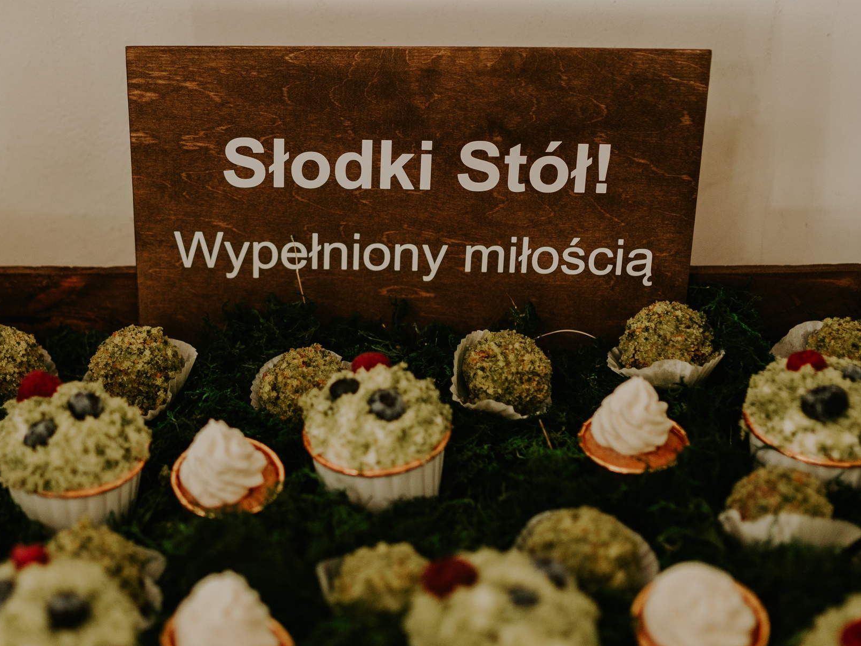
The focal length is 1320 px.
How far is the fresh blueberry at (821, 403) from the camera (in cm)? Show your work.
Endpoints: (800, 403), (849, 403)
Physical size ≈ 2.1 cm
Size in pixels = 849 - 800 = 49 px
Depth = focal length * physical size / size in pixels = 1320 * 2.1 / 49 = 56.6 cm
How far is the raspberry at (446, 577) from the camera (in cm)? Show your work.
Endpoints: (423, 589), (474, 566)
Physical size ≈ 2.1 cm
Size in pixels = sqrt((474 - 423)^2 + (589 - 566)^2) = 56 px
Depth = focal length * physical size / size in pixels = 1320 * 2.1 / 56 = 49.5 cm
